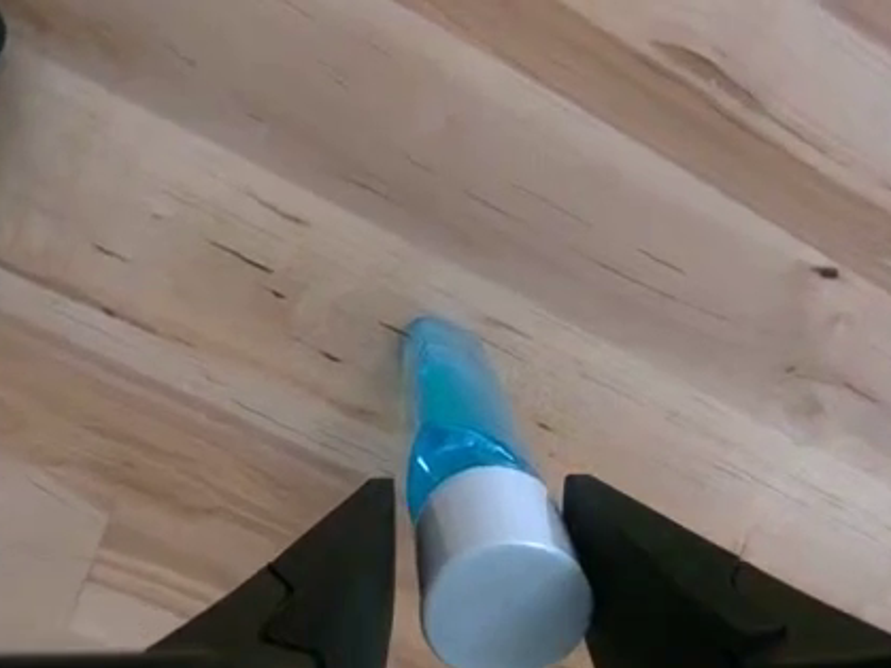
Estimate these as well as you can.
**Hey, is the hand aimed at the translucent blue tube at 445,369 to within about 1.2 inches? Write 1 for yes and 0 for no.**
1

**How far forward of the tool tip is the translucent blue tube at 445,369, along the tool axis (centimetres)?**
That'd be 3 centimetres.

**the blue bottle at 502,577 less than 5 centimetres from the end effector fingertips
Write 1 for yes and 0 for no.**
1

